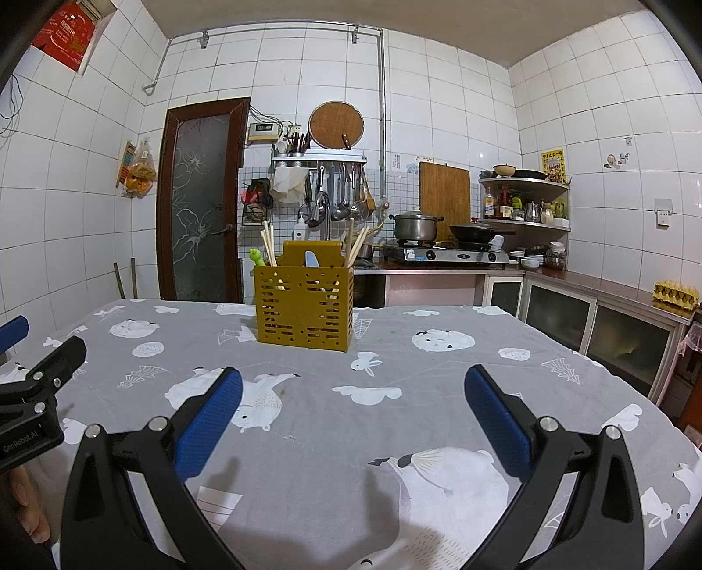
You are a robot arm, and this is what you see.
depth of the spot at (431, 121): 1.7 meters
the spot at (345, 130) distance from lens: 1.6 meters
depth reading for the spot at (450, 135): 1.7 meters
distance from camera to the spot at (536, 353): 0.4 meters
